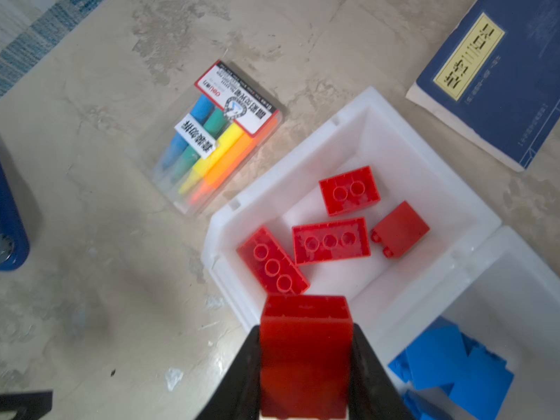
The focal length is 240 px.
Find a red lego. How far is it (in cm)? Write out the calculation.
Pixel: (305, 324)
Edge pixels: (261, 356), (350, 357)
Size in the image = √((350 - 261)² + (357 - 356)²) = 89 px
Real size ≈ 2.9 cm
Depth = focal length · real size / size in the image = 240 · 2.9 / 89 = 7.8 cm
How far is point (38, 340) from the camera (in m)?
0.228
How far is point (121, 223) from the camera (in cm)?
24.6
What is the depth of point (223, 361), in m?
0.213
